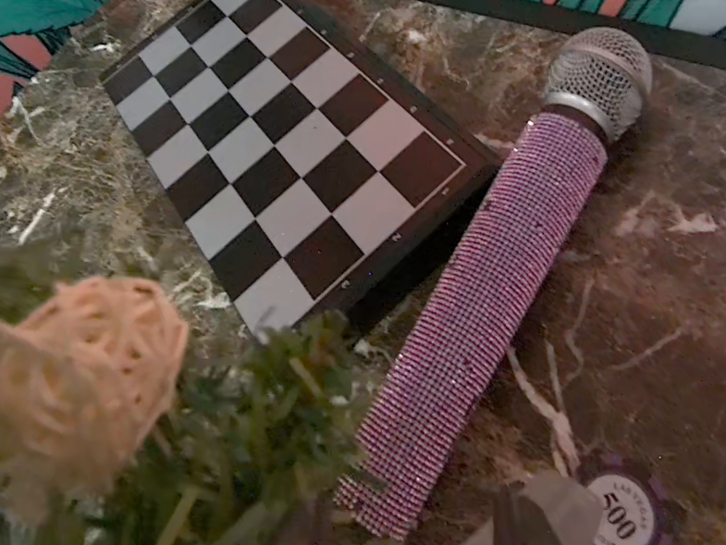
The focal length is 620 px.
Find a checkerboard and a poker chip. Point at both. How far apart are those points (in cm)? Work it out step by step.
Checkerboard: at (309, 163), depth ≈ 34.1 cm
Poker chip: at (635, 538), depth ≈ 23.0 cm
Difference across the image ≈ 19.1 cm
Depth difference = 34.1 - 23.0 = 11.1 cm
Straight-line distance = sqrt(difference across the image^2 + depth difference^2) = sqrt(19.1^2 + 11.1^2) = 22.1 cm
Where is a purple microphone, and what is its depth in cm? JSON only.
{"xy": [598, 79], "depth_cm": 28.9}
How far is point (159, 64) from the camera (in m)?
0.43
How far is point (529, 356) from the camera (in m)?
0.28
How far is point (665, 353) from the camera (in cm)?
26.2
